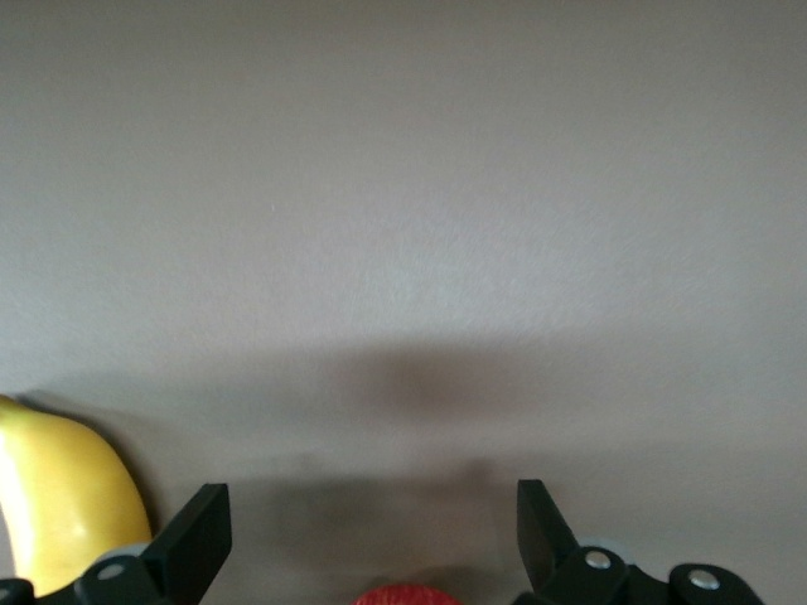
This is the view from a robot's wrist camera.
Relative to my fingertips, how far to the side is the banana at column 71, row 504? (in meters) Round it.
0.11 m left

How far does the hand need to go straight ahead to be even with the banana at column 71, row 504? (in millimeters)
roughly 12 mm

